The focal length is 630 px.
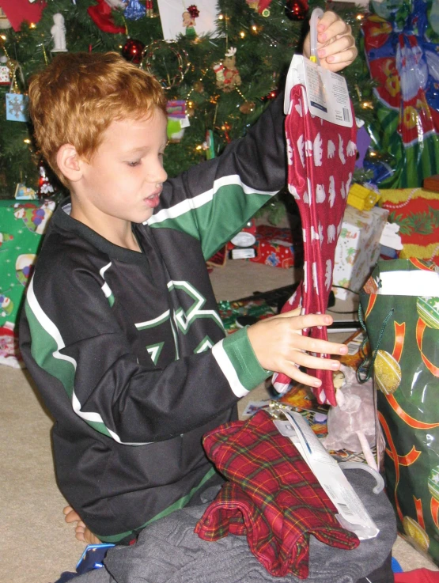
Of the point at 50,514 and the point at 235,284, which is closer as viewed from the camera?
the point at 50,514

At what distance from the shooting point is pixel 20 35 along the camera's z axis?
1.83 metres

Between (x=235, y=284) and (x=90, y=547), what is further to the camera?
(x=235, y=284)

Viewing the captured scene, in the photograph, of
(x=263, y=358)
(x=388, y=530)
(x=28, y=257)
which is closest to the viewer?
(x=263, y=358)

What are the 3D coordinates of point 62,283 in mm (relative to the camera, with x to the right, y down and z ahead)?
(-235, -12, 934)

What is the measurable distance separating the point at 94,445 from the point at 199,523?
237mm

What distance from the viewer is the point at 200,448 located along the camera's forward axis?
1119 mm

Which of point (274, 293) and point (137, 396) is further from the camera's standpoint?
point (274, 293)

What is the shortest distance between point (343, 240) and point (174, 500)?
4.02 feet

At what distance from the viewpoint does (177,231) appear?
45.3 inches

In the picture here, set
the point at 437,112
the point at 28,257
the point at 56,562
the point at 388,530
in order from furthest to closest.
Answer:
the point at 437,112 → the point at 28,257 → the point at 56,562 → the point at 388,530

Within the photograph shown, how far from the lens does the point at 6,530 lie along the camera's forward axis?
48.1 inches

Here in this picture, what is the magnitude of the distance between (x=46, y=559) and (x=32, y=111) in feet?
2.63

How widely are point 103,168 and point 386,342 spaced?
0.54 meters

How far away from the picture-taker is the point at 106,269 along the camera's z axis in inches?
39.5

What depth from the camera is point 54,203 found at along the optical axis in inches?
66.5

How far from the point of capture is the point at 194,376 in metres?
0.82

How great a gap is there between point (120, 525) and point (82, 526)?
0.59ft

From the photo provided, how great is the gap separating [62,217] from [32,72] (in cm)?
102

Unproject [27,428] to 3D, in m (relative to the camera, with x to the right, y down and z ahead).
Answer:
(-0.47, 0.33, 1.52)

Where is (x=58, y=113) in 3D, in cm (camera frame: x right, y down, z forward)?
(-26, -28, 100)

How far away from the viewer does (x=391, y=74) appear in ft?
8.45

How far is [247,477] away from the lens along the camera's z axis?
0.93 metres
